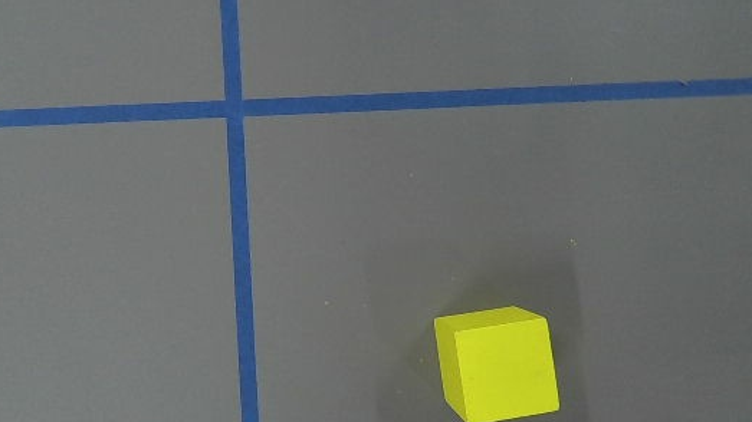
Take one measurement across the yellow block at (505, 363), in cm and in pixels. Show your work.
Physical span: about 6.4 cm
Endpoints: (440, 373), (552, 357)
Span in the image = sqrt((552 - 440)^2 + (373 - 357)^2) = 113 px
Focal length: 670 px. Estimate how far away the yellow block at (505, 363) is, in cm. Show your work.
Distance from the camera = focal length * physical span / span in the image = 670 * 6.4 / 113 = 37.9 cm
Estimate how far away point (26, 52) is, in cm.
38.9
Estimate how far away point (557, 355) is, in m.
0.40
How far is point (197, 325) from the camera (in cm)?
39.3
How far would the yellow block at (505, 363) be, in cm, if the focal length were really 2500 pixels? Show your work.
Distance from the camera = focal length * physical span / span in the image = 2500 * 6.4 / 113 = 141.6 cm
